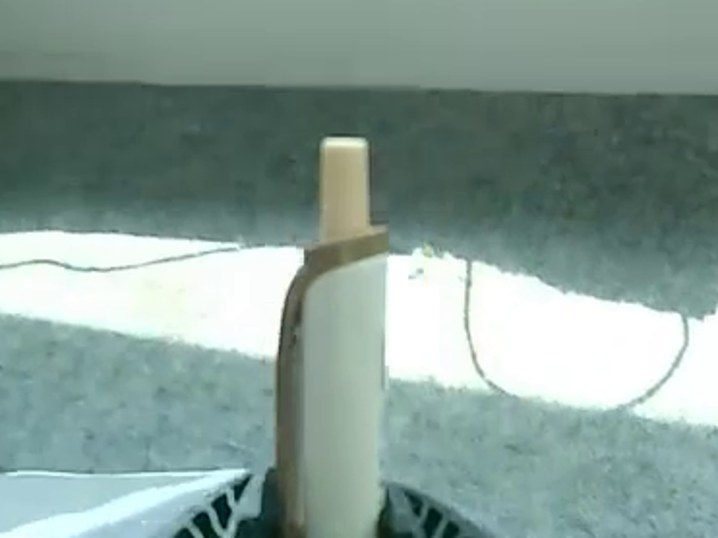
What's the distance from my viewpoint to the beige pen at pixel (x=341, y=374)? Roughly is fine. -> 0.11 m
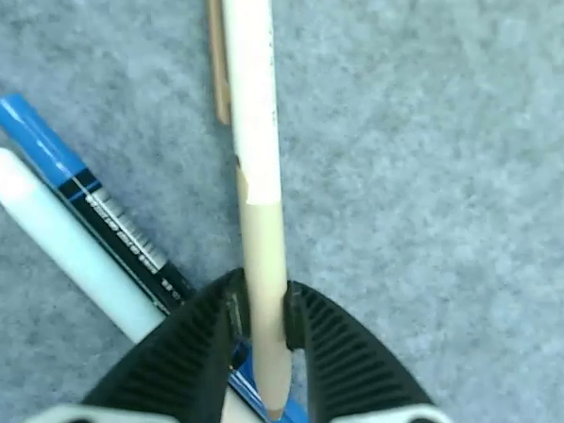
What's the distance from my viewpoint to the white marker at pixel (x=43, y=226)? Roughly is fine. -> 0.12 m
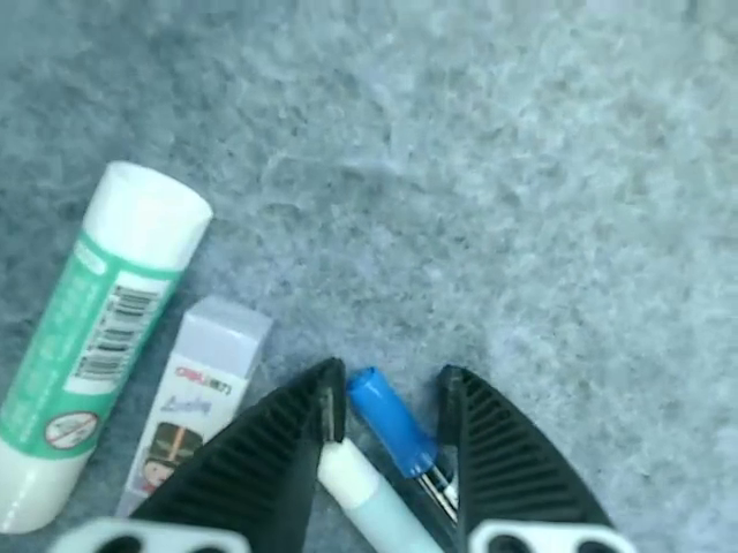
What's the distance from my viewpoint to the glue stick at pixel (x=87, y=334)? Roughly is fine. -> 0.10 m
